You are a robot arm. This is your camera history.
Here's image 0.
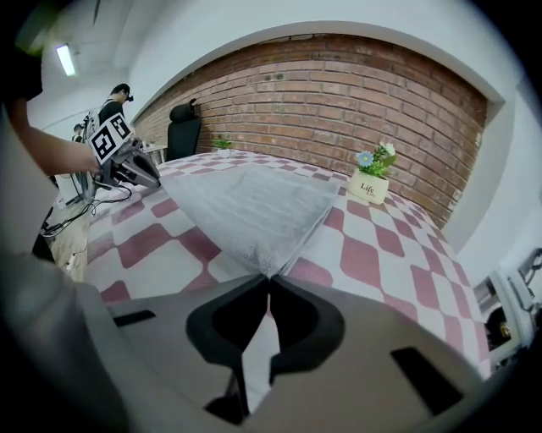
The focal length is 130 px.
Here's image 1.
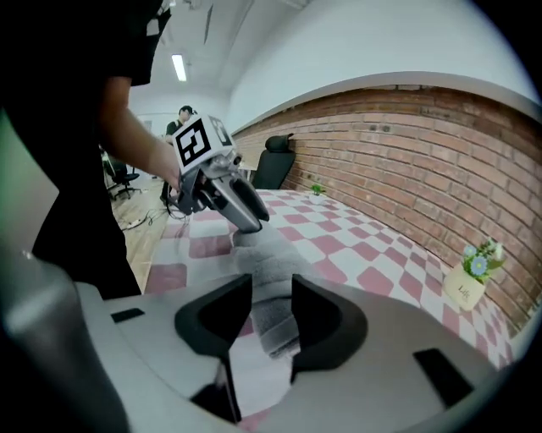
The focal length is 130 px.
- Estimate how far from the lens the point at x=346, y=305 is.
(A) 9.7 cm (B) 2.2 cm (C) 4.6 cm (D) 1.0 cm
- (C) 4.6 cm
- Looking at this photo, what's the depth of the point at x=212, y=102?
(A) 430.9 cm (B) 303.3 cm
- (B) 303.3 cm
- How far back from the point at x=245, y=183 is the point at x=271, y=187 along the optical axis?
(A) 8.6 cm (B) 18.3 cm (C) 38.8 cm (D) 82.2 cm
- (D) 82.2 cm
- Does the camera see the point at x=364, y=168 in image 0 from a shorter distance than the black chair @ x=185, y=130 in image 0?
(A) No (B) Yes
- (B) Yes
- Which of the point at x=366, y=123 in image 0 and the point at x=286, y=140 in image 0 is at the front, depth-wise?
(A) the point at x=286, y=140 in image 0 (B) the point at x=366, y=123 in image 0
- (B) the point at x=366, y=123 in image 0
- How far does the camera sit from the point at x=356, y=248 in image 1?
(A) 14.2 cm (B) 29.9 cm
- (B) 29.9 cm
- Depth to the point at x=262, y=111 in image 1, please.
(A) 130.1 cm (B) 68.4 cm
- (A) 130.1 cm
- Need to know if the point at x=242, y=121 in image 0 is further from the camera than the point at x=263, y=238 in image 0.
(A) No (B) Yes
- (B) Yes
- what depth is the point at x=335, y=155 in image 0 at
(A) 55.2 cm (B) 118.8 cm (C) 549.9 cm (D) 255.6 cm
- (A) 55.2 cm
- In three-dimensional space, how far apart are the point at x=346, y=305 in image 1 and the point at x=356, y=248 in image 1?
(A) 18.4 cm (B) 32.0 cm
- (B) 32.0 cm
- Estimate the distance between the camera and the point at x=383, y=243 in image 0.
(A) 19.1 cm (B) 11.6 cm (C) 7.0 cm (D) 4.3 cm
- (A) 19.1 cm
